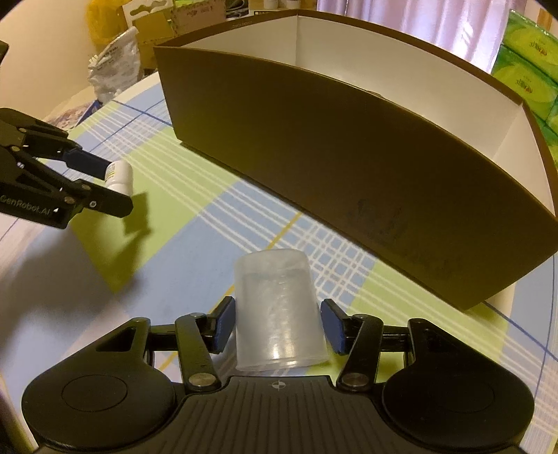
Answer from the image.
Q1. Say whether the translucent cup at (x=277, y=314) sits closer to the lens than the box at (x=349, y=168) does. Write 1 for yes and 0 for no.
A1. 1

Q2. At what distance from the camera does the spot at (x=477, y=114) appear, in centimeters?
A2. about 24 centimeters

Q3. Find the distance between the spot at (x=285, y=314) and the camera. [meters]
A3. about 0.12 meters

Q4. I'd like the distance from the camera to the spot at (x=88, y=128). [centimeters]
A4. about 30 centimeters

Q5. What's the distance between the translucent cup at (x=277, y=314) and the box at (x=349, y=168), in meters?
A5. about 0.10 meters

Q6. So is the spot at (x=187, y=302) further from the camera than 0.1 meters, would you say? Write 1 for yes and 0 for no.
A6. 1

